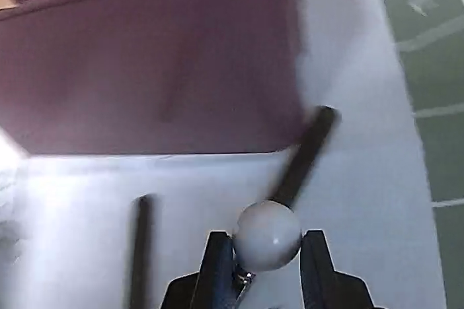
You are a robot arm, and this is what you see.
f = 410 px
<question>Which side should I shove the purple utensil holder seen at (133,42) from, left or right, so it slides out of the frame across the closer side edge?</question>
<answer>right</answer>
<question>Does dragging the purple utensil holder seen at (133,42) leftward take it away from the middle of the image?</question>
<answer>yes</answer>
